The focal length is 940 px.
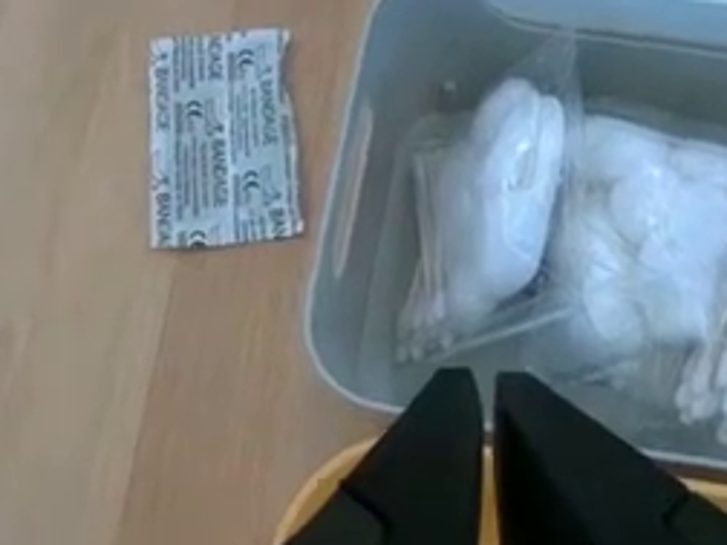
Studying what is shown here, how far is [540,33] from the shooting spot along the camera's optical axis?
29.8 centimetres

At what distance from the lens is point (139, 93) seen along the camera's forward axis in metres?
0.37

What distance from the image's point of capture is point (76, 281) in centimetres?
34.7

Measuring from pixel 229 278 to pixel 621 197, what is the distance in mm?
143

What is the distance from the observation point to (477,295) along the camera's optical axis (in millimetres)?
278

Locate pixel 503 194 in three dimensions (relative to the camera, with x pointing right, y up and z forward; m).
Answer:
(0.041, 0.023, 0.275)

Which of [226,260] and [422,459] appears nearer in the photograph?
[422,459]

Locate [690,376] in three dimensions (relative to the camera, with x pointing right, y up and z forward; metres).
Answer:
(0.097, -0.031, 0.274)

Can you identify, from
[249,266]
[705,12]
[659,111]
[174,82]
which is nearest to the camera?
[705,12]

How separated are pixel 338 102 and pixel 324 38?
1.16 inches

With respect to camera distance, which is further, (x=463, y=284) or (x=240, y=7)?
(x=240, y=7)

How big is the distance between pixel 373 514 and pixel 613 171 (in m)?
0.23

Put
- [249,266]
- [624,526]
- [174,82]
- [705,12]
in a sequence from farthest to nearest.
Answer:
[174,82]
[249,266]
[705,12]
[624,526]

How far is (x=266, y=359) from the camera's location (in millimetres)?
333

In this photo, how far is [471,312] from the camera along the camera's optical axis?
0.927 feet

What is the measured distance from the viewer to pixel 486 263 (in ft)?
0.90

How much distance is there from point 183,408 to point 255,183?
8.7 centimetres

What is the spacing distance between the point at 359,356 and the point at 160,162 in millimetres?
119

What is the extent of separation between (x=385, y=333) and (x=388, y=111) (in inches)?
2.86

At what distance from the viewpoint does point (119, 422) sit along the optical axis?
0.33m

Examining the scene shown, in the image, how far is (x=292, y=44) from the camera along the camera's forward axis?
37.3 cm

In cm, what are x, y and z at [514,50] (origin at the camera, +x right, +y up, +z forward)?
(5.0, 7.3, 30.6)

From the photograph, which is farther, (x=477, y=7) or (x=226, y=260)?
(x=226, y=260)
